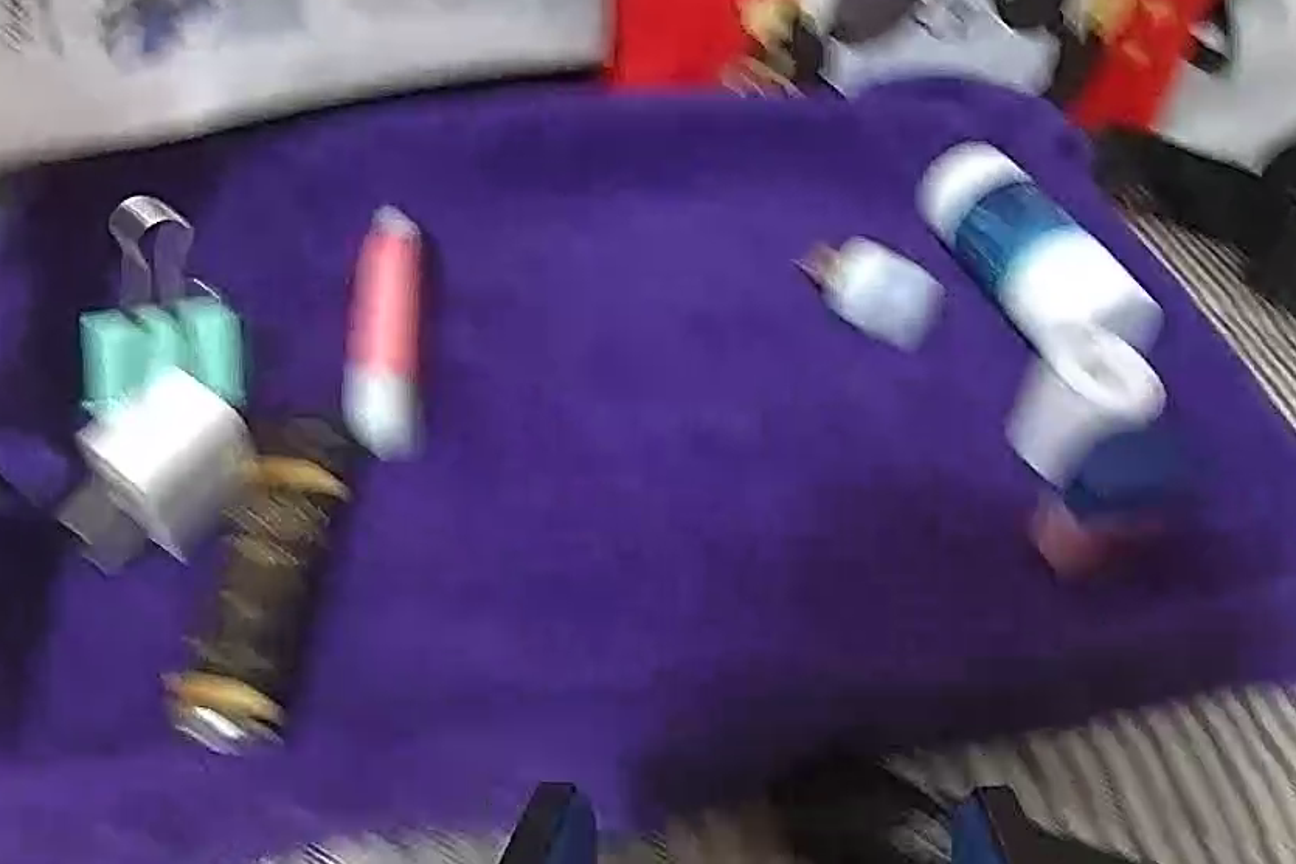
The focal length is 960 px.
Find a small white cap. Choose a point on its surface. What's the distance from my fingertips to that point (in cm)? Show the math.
Where the fingertips would meet: at (771, 816), depth ≈ 13.1 cm
Small white cap: at (882, 289), depth ≈ 24.7 cm
Forward = object depth - fingertip depth = 24.7 - 13.1 = 11.6 cm
Right of the fingertips ≈ 2.9 cm
Down from the fingertips ≈ -10.9 cm
Straight-line distance = sqrt(forward^2 + right^2 + down^2) = sqrt(11.6^2 + 2.9^2 + (-10.9)^2) = 16.2 cm
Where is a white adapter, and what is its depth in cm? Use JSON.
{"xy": [155, 458], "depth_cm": 16.9}
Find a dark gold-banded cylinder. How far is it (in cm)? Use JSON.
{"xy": [256, 584], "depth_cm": 17.4}
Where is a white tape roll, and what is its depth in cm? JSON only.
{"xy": [1084, 399], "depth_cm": 21.8}
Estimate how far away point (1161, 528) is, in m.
0.208
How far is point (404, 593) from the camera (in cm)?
19.1
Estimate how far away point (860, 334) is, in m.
0.261
